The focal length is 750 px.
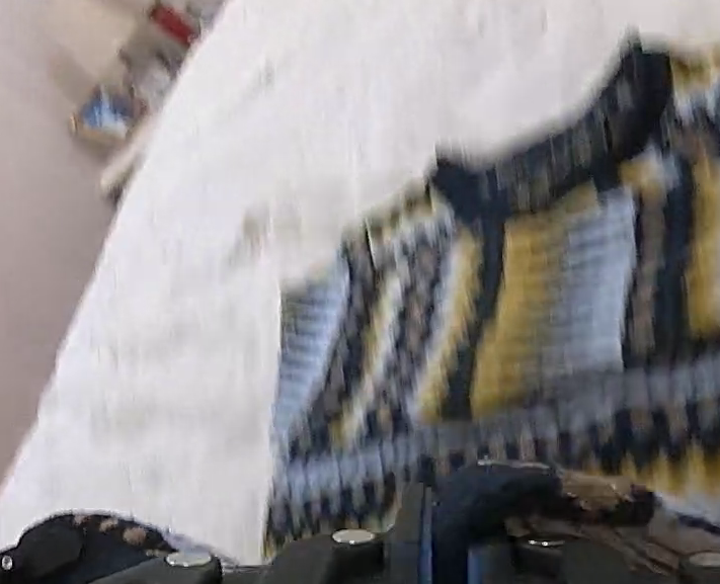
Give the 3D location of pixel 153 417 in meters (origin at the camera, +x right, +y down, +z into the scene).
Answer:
(-0.208, 0.122, 0.729)

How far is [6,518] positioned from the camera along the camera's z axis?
35.12 inches

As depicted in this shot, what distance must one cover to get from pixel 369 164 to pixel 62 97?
4.678ft

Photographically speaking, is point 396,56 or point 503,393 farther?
point 396,56

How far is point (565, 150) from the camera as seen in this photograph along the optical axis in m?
0.42

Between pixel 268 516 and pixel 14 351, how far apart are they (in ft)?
4.42

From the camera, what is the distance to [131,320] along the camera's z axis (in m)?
0.92

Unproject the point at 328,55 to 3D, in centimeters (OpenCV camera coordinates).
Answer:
(-4.3, -29.2, 90.2)

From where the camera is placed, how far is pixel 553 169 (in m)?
0.42

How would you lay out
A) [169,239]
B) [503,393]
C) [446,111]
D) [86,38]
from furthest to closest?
[86,38], [169,239], [446,111], [503,393]

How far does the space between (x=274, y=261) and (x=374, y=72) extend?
0.776 feet

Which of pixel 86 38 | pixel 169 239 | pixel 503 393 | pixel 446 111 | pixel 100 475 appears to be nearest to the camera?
pixel 503 393

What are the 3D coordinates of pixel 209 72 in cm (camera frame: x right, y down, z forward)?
(-27.3, -39.1, 129.1)

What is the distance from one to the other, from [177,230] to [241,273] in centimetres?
25.9

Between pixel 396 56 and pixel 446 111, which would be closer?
pixel 446 111

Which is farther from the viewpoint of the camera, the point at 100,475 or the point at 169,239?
the point at 169,239

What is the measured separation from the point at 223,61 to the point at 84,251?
796 millimetres

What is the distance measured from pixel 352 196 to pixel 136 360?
349mm

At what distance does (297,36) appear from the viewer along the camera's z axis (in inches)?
41.35

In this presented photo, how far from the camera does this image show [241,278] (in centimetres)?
73.3

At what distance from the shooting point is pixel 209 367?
0.69m

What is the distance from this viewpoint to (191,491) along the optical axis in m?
0.59

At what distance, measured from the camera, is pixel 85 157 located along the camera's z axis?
6.077 ft
